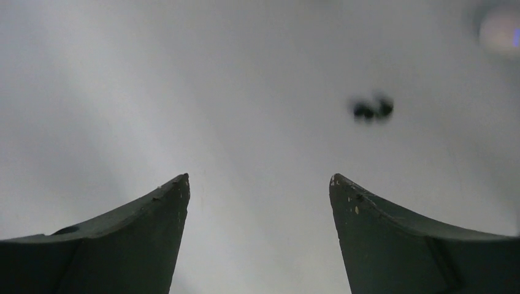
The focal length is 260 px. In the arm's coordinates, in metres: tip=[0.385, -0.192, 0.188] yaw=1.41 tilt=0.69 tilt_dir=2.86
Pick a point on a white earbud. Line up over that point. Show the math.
White earbud: at (499, 33)
Where the gripper would land: (246, 136)
Offset right in the picture ≈ 0.321 m
Offset up in the picture ≈ 0.122 m
Picture right, in the arm's axes = (cos(yaw), sin(yaw)) = (cos(1.41), sin(1.41)) = (0.160, 0.987)
Picture up, in the arm's axes = (-sin(yaw), cos(yaw)) = (-0.987, 0.160)
Move = offset right · picture right + offset up · picture up = 0.321 · (0.160, 0.987) + 0.122 · (-0.987, 0.160) = (-0.069, 0.336) m
Goal = tip + move = (0.385, -0.192) + (-0.069, 0.336) = (0.316, 0.144) m
Distance to move = √((-0.069)² + 0.336²) = 0.343 m
Already lined up (within 0.02 m)? 0.343 ≥ 0.02, so no
